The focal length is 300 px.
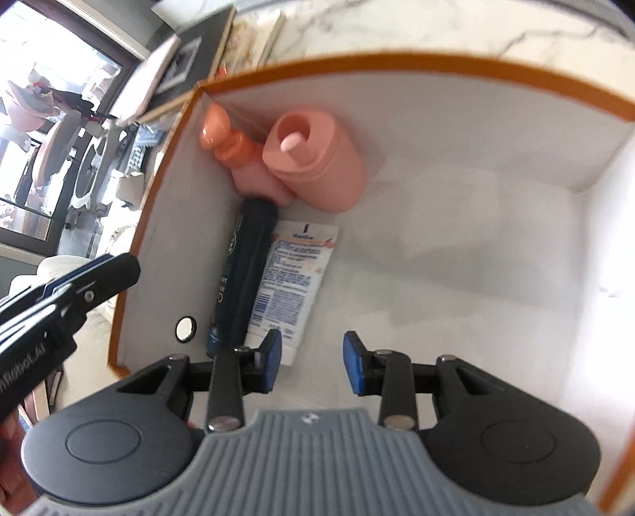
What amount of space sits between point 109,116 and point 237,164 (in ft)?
5.59

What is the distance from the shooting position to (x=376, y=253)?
0.713 ft

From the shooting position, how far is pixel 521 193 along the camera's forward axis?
177 mm

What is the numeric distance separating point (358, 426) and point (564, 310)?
0.627 ft

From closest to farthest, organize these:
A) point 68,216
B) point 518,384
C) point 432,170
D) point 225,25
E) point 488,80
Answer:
point 488,80 → point 518,384 → point 432,170 → point 225,25 → point 68,216

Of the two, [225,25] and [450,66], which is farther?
[225,25]

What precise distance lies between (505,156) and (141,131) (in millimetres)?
493

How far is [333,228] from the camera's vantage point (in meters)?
0.23

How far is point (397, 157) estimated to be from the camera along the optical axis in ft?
0.72

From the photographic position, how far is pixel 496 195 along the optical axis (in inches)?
7.30

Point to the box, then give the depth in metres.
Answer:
(397, 67), 0.126 metres

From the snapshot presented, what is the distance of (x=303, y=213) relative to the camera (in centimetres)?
24.5

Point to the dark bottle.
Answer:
[246, 270]

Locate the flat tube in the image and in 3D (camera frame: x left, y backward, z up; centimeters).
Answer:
(293,278), at (1.4, -22.0, -0.8)

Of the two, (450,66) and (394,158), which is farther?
(394,158)

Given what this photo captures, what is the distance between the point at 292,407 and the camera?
8.71 inches

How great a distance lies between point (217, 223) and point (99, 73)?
3.10 m

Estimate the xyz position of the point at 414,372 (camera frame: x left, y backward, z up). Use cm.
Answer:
(-3.3, -8.8, -3.4)

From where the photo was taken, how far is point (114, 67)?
64.36 inches

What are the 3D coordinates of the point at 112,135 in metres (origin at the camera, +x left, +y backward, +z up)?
(1.066, -1.197, 0.703)
